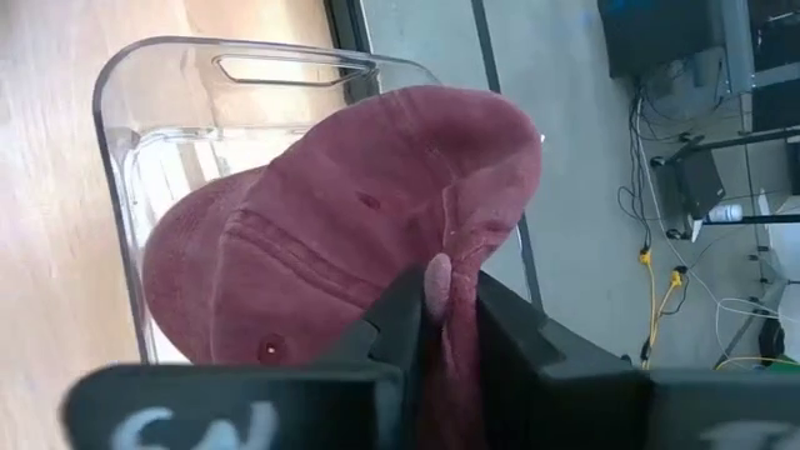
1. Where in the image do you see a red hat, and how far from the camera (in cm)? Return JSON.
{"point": [338, 250], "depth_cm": 12}
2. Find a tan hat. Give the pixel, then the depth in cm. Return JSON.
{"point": null, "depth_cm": null}
